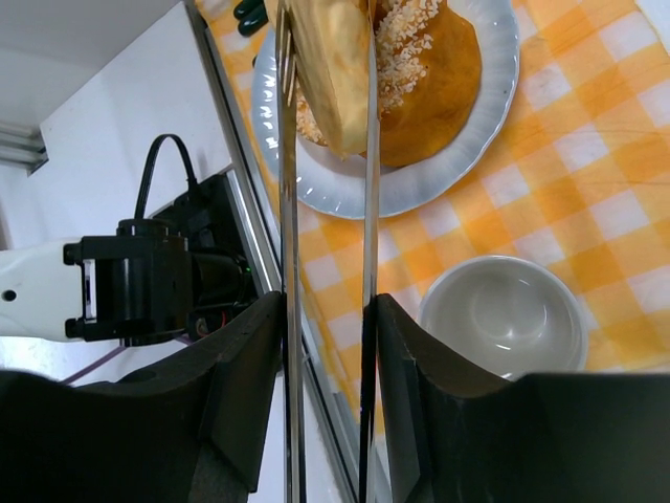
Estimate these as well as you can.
[request] Is it the case that point column 210, row 45 is closer to the camera than point column 441, row 298? (yes/no)
[reply] No.
[request] In terms of depth, which comes first from the camera: point column 654, row 44 or point column 187, row 86?
[reply] Point column 654, row 44.
[request] Could you estimate how far point column 581, row 224 is from the camera? Round it.
[reply] 0.27 meters.
